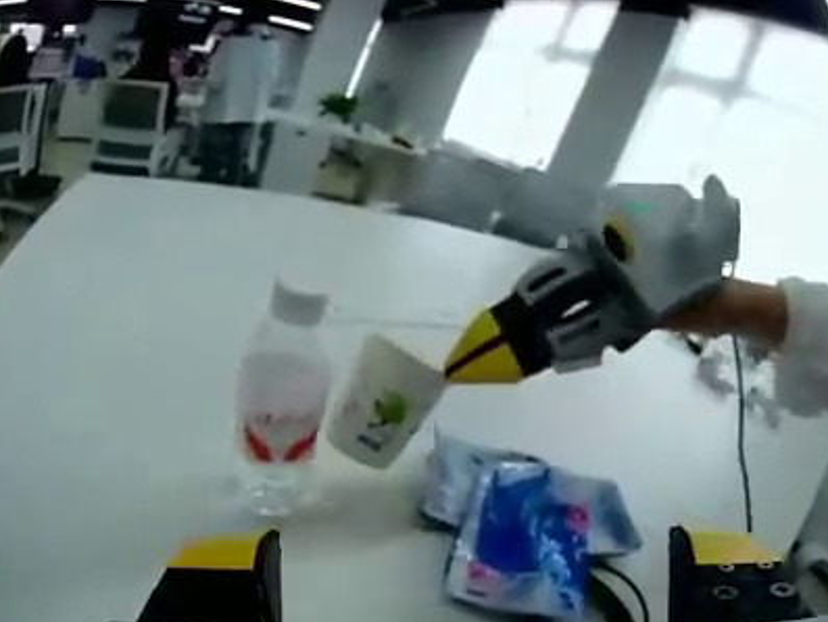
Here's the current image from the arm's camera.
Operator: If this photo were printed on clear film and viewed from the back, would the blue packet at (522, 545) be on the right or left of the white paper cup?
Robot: left
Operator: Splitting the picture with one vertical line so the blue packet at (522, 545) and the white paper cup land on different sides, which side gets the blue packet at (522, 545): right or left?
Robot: right
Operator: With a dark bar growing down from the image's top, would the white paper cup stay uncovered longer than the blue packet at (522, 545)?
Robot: no
